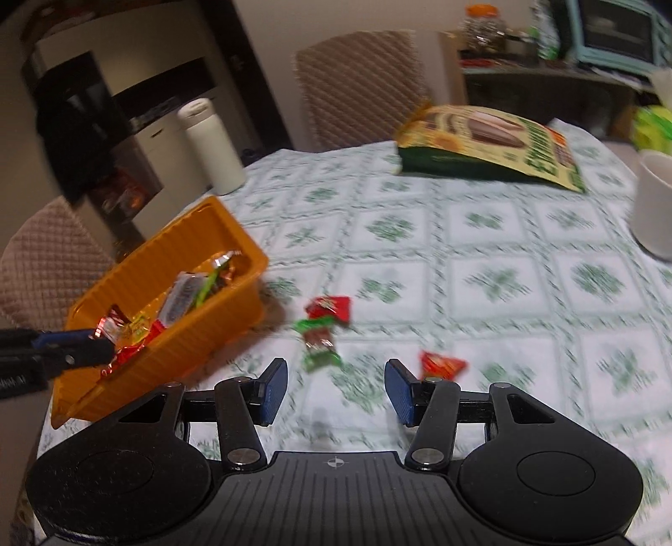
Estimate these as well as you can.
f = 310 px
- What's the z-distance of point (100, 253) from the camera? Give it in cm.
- 82.1 centimeters.
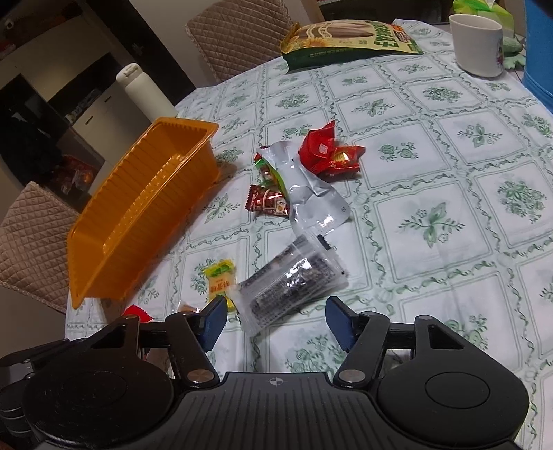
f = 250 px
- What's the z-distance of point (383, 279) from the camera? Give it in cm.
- 17.4 centimeters.
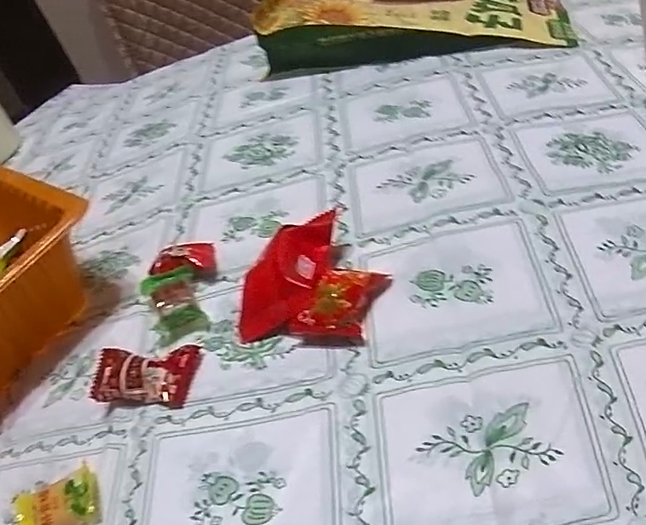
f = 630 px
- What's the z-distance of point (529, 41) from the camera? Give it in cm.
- 45.7 centimeters.
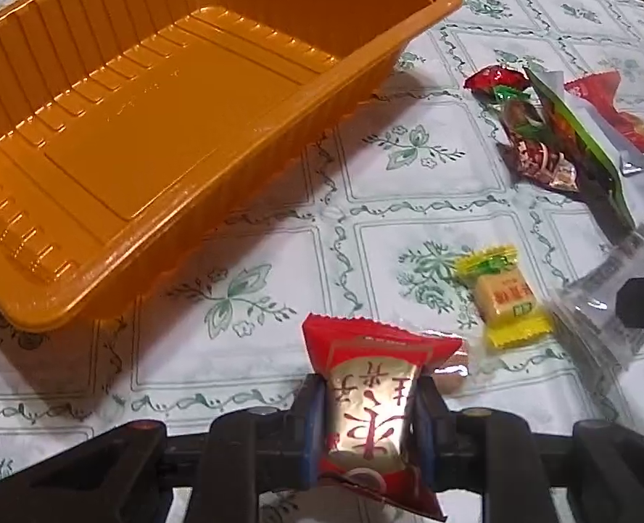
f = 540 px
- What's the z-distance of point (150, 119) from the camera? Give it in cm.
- 29.2 centimeters.
